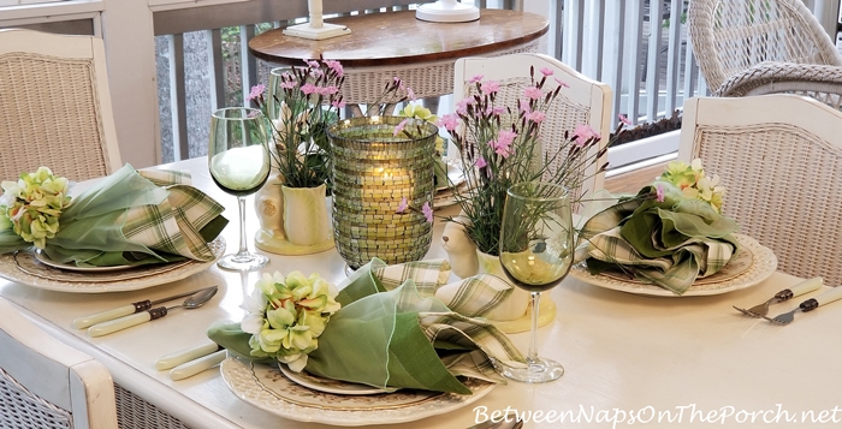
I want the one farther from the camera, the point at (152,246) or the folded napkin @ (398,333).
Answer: the point at (152,246)
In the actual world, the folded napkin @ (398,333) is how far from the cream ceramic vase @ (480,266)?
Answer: 0.29 metres
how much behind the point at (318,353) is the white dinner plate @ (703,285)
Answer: 0.26 metres
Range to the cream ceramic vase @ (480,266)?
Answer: 1.90 metres
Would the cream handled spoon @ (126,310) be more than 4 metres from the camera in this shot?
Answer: no
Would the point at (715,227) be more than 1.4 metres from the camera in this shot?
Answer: yes
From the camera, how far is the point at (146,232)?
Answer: 1.98 metres
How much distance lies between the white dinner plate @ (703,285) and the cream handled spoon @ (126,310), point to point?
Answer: 0.70 metres
